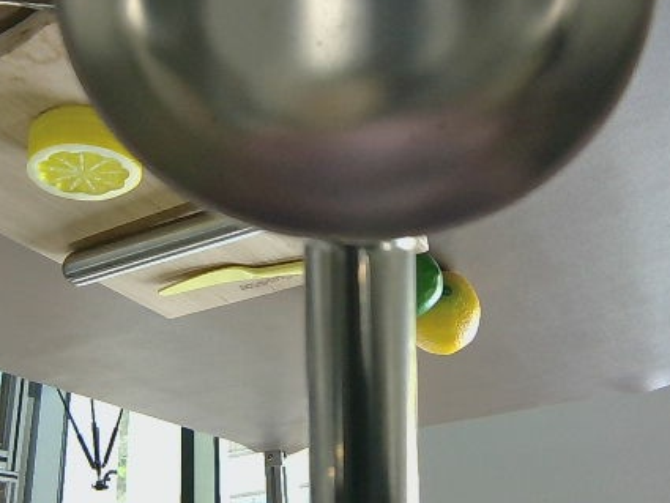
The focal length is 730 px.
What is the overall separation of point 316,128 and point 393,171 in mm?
12

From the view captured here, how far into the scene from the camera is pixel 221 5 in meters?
0.096

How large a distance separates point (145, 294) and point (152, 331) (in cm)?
13.4

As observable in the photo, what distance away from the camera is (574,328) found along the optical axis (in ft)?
2.659

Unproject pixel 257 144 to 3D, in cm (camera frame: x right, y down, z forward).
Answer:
(-1.1, -1.5, 10.1)

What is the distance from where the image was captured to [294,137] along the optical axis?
0.100m

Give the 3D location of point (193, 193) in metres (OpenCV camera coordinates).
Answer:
(-0.023, -0.009, 0.115)

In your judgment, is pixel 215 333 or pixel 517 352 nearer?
pixel 215 333

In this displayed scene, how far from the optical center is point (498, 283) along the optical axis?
26.59 inches

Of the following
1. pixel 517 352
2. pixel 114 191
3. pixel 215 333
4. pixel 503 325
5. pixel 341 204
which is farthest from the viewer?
pixel 517 352

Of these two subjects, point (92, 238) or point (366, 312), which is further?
point (92, 238)

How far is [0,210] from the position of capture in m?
0.446

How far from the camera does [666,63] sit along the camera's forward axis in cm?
41.0

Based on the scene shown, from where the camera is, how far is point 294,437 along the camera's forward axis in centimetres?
116.6

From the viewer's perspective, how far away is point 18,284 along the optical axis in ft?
1.899

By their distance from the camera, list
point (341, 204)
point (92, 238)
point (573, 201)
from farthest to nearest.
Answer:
point (573, 201) > point (92, 238) > point (341, 204)

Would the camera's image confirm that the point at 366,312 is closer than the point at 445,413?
Yes

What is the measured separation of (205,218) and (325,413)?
36.1 centimetres

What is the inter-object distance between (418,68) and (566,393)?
1043mm

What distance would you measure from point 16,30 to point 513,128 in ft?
0.956

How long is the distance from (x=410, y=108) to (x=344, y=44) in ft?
0.040

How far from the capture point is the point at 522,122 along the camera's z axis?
0.106 meters

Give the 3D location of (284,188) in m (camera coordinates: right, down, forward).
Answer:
(-0.007, -0.009, 0.104)
